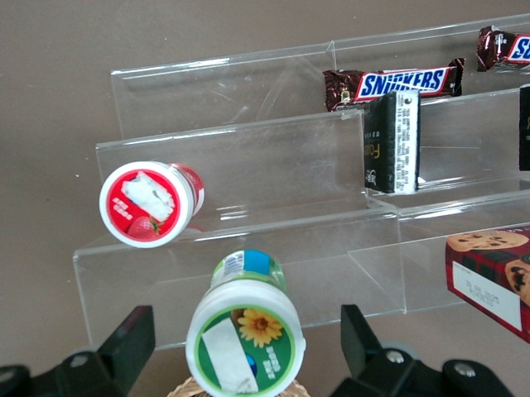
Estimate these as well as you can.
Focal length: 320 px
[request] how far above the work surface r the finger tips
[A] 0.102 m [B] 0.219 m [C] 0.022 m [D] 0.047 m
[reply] B
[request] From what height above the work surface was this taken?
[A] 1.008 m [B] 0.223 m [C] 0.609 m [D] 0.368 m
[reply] D
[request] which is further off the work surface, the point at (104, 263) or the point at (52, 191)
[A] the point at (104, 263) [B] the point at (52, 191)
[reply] A
